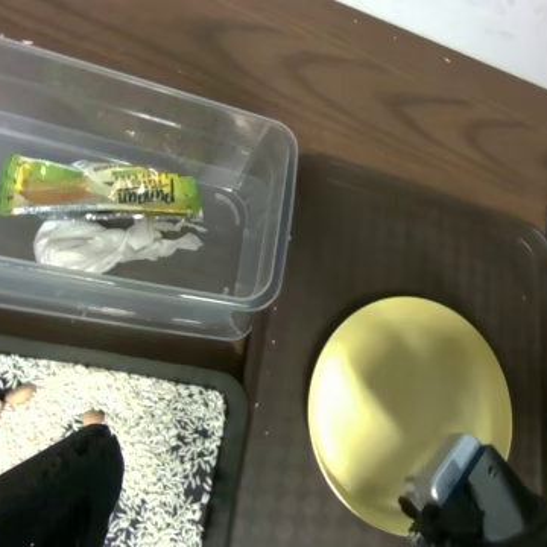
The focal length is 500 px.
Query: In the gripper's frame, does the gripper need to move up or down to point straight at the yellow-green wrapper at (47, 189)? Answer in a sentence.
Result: To aim directly at the yellow-green wrapper at (47, 189), the end effector must shift, in its own frame, down.
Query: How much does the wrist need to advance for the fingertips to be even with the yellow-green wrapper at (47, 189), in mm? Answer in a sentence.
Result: To be level with the yellow-green wrapper at (47, 189), the gripper must still advance 258 millimetres.
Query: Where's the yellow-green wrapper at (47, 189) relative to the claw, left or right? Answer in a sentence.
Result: The yellow-green wrapper at (47, 189) is positioned to the gripper's left.
